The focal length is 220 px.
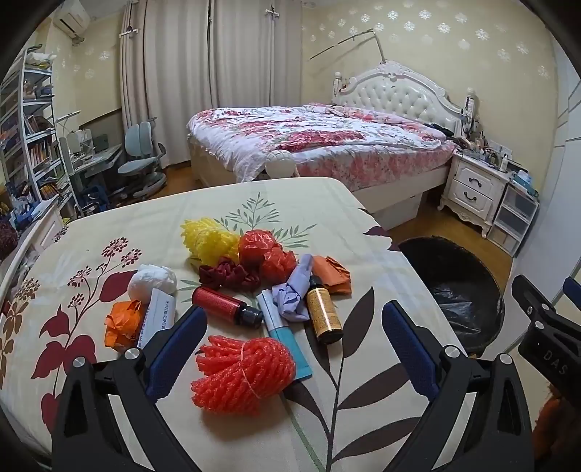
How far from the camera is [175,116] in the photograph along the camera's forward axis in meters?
2.149

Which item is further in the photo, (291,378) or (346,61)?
(346,61)

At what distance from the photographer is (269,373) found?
123 mm

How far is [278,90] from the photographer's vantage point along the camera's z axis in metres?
2.664

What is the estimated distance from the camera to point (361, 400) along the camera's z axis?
143mm

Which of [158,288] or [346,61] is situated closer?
[158,288]

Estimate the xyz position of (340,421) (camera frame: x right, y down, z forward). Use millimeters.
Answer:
(37, 137, 130)

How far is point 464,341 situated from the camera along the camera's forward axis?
0.914ft

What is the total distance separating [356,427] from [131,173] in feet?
8.029

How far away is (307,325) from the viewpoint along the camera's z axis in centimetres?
20.3

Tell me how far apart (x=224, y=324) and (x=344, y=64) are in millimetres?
3363

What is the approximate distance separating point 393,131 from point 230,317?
152.6 cm

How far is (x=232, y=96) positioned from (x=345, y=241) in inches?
117.32

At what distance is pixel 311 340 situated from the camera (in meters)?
0.190

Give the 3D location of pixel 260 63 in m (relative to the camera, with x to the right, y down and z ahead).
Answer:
(-0.431, -2.460, 2.282)

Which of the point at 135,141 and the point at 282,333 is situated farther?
the point at 135,141

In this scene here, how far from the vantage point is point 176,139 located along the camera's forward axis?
7.653ft

